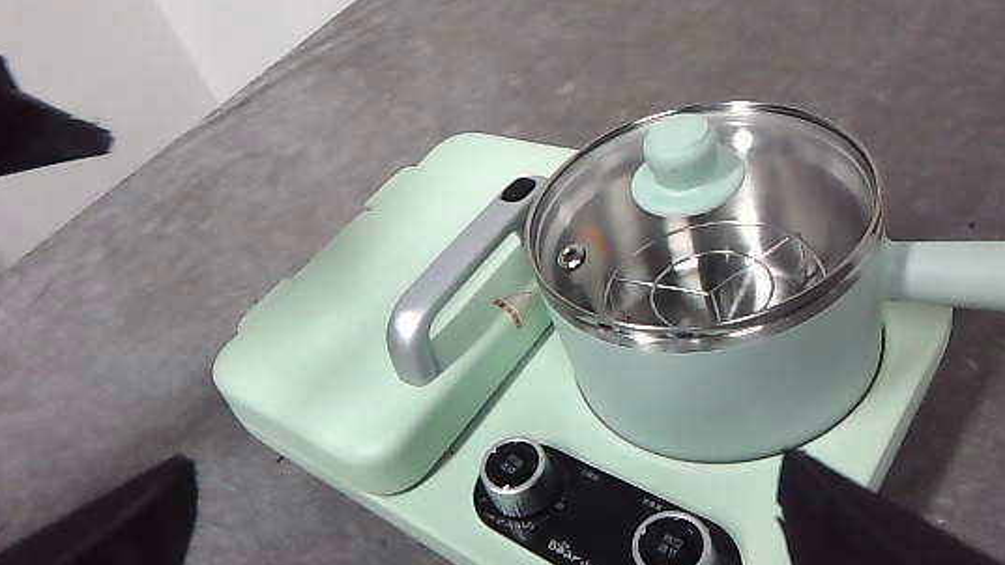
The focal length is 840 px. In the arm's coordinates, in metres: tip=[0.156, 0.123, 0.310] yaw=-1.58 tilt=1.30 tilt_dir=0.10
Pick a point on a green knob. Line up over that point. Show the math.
Green knob: pixel (687, 163)
Spot straight below the gripper: below the image
Offset right in the image ≈ 0.050 m
Offset up in the image ≈ 0.219 m
Image right, in the arm's axes = (cos(yaw), sin(yaw)) = (cos(-1.58), sin(-1.58)) = (-0.009, -1.000)
Image up, in the arm's axes = (-sin(yaw), cos(yaw)) = (1.000, -0.009)
Move = offset right × image right + offset up × image up = 0.050 × (-0.009, -1.000) + 0.219 × (1.000, -0.009) = (0.219, -0.052) m
Goal = tip + move = (0.156, 0.123) + (0.219, -0.052) = (0.375, 0.071) m
Distance to move = √(0.219² + (-0.052)²) = 0.225 m
Already lined up (within 0.02 m)? 0.225 ≥ 0.02, so no
